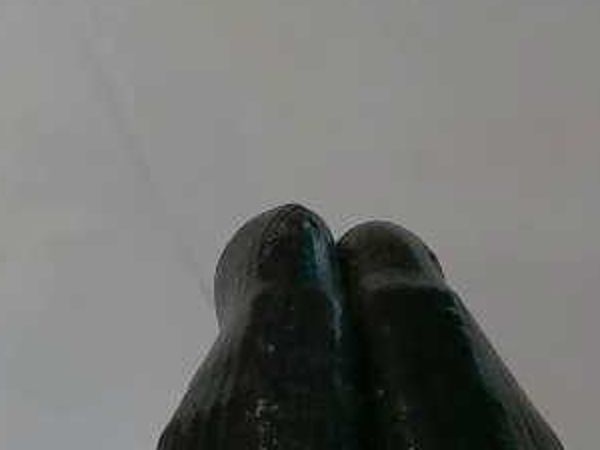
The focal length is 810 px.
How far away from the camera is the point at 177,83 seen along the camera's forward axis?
0.264 meters

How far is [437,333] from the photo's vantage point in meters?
0.069

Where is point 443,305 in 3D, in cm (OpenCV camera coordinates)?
(1.3, 0.7, 7.3)

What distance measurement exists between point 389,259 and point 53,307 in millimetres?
120

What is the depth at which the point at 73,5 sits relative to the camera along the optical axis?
1.004 ft

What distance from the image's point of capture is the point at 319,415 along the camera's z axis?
0.062 m

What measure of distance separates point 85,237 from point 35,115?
0.207 feet

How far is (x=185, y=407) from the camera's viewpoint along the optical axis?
0.224 feet

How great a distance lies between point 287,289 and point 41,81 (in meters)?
0.213

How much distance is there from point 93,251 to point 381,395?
14.7 centimetres

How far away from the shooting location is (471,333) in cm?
7.1

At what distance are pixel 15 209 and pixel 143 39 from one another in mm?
98

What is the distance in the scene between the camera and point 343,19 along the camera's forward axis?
304 millimetres

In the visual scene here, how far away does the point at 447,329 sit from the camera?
0.070 m

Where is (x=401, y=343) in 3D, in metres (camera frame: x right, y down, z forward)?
(0.008, 0.010, 0.069)

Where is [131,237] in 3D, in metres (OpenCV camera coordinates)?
(-0.043, 0.003, 0.204)

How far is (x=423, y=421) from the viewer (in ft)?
0.204
